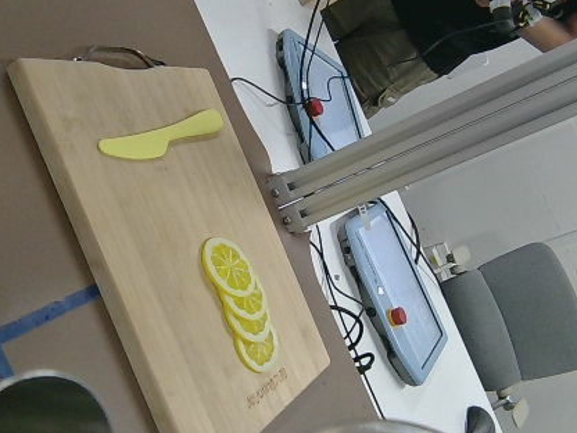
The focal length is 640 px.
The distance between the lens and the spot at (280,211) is 69.5 cm.
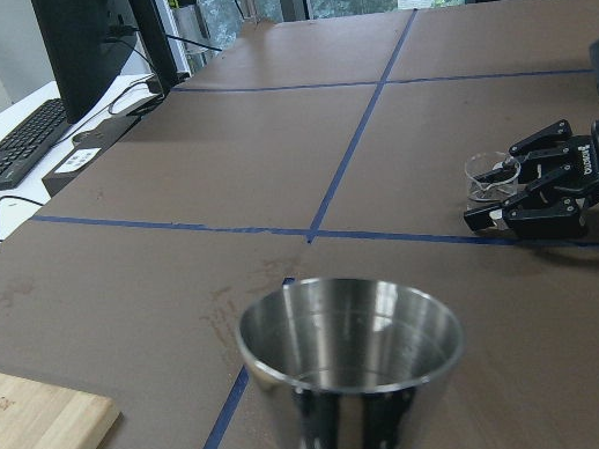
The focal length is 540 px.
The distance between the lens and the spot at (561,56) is 81.9 cm.
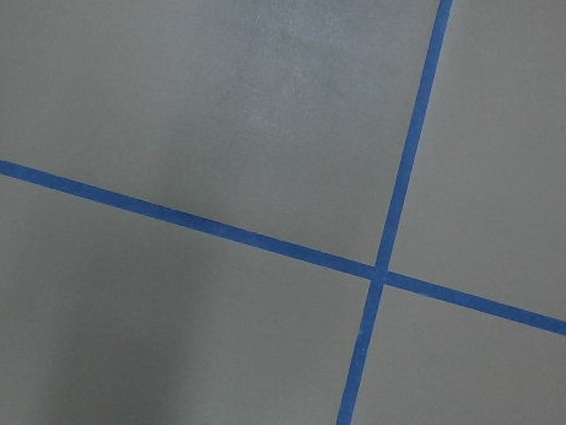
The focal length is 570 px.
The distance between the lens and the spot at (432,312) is 41.5 cm.
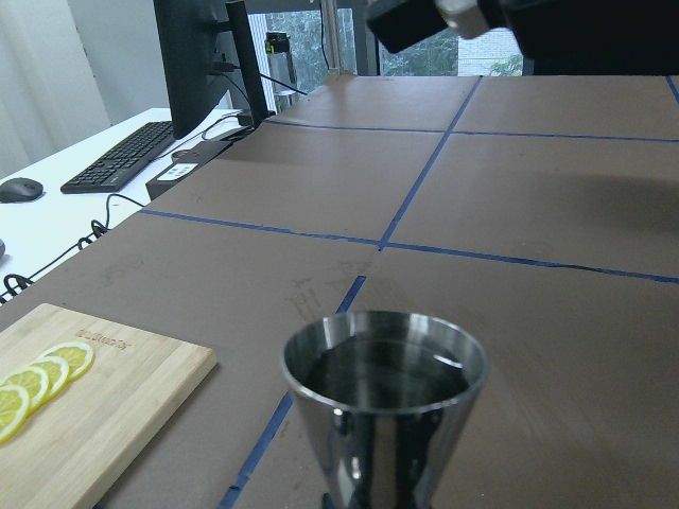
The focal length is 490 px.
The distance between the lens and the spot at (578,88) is 105.4 cm.
